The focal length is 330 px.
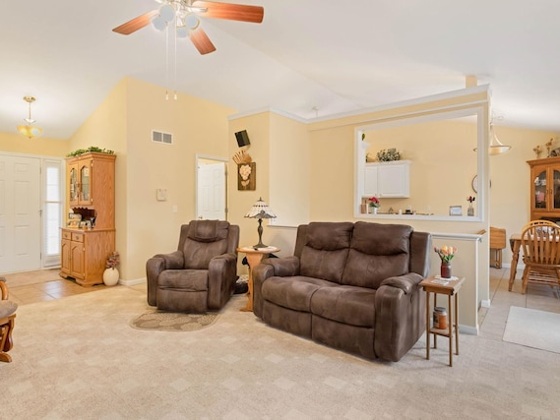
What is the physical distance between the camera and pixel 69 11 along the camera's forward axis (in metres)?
3.46

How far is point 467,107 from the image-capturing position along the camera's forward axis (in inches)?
163

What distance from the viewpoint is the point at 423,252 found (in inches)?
120

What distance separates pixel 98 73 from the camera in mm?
4646

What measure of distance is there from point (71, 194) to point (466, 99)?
604 cm

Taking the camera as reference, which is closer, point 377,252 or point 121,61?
point 377,252

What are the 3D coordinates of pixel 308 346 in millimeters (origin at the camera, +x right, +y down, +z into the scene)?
(243, 1174, 2848)

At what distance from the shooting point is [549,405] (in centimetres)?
204

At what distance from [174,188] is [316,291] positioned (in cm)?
351

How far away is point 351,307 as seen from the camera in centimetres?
267

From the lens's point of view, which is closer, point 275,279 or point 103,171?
point 275,279

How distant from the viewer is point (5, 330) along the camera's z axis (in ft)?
8.34

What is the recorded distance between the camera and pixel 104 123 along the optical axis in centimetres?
536

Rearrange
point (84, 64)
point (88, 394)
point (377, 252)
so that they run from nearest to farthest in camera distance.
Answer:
1. point (88, 394)
2. point (377, 252)
3. point (84, 64)

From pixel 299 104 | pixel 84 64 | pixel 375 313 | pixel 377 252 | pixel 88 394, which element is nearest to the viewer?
pixel 88 394

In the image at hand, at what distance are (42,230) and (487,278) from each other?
289 inches

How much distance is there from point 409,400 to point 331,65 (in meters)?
4.05

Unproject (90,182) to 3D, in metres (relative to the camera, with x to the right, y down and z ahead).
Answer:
(-2.85, -0.41, 4.91)

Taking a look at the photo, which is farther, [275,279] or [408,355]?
[275,279]

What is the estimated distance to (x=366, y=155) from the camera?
7841 millimetres

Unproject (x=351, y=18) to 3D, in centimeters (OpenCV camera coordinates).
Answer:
(68, -183, 317)

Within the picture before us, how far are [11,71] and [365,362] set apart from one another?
5.35 metres

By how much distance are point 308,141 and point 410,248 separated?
3.06 m
